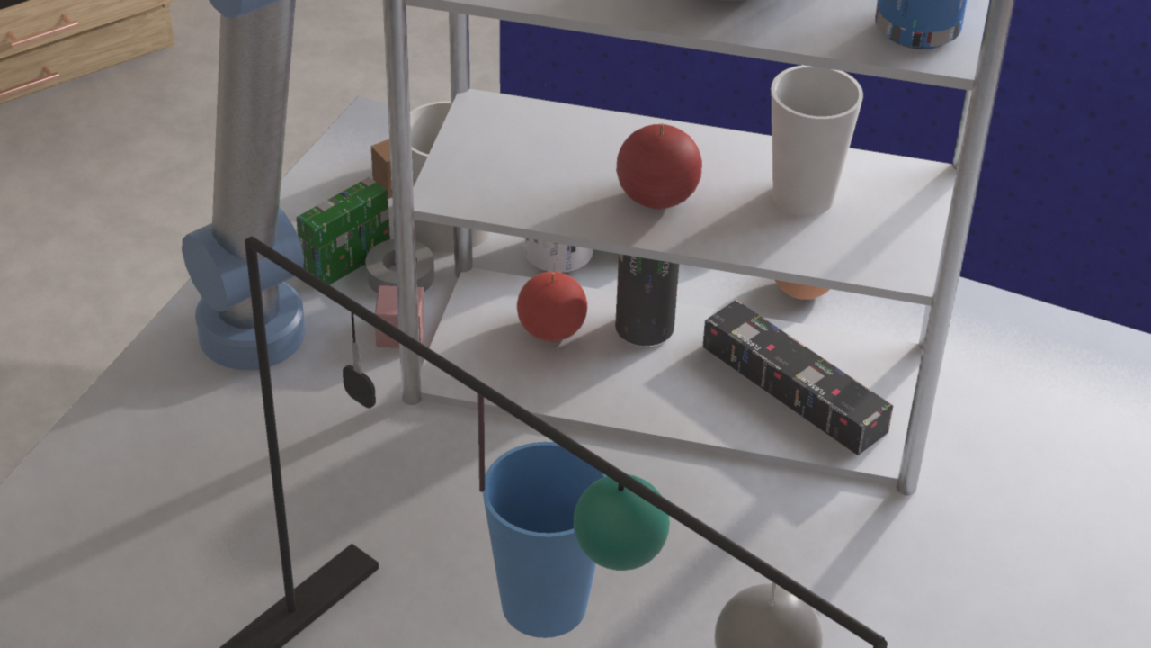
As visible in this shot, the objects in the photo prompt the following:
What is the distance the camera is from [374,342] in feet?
5.903

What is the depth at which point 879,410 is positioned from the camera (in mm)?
1689

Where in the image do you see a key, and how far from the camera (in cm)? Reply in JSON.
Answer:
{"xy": [359, 381], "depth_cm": 130.4}

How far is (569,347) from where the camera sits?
1787 mm

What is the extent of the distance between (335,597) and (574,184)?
0.381 m

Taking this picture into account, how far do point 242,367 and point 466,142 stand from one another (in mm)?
290

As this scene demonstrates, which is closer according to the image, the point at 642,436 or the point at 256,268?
the point at 256,268

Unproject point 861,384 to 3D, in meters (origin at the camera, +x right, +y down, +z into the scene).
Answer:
(0.243, 0.052, 1.711)

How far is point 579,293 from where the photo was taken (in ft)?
5.798

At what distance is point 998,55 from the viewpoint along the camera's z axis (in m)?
1.379

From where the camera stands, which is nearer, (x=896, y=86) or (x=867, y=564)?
(x=867, y=564)

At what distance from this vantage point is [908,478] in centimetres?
166.4

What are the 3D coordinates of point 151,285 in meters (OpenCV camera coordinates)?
(-0.635, -0.057, 3.016)

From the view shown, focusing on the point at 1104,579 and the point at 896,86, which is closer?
the point at 1104,579

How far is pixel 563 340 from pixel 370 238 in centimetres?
21.3

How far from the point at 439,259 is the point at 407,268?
248mm

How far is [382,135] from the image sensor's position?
202.3cm

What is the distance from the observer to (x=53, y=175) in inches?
126.11
